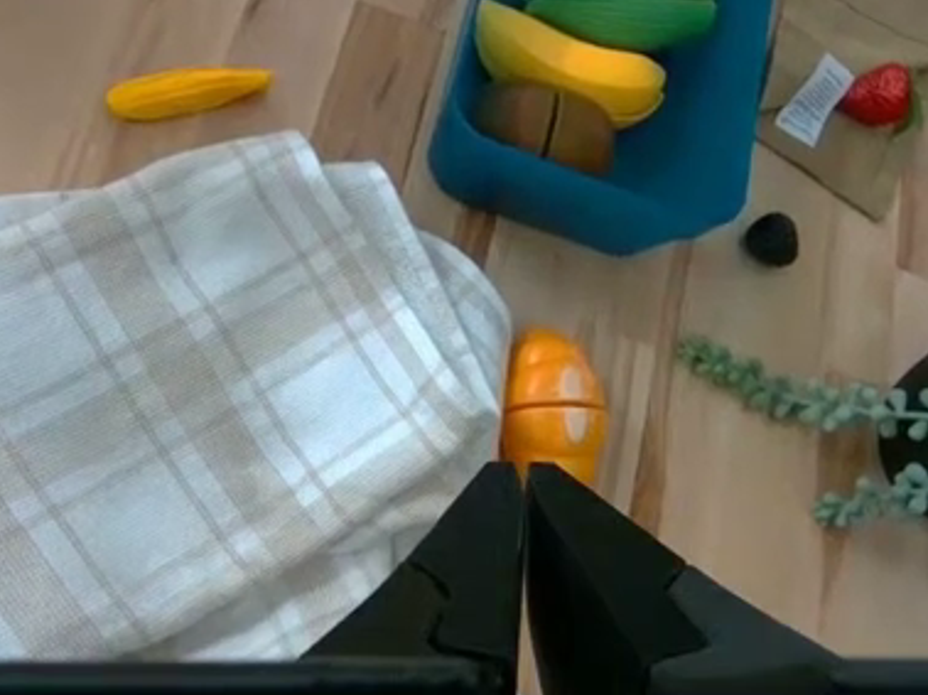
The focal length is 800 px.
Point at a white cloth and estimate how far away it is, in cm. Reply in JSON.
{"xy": [82, 440], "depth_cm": 26.4}
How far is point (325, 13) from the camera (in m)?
0.353
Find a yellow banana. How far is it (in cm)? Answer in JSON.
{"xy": [175, 92], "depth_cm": 31.2}
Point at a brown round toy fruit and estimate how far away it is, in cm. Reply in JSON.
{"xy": [551, 124], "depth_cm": 31.9}
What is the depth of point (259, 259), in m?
0.293
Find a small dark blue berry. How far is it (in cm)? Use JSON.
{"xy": [769, 239], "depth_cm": 38.4}
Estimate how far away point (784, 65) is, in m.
0.419
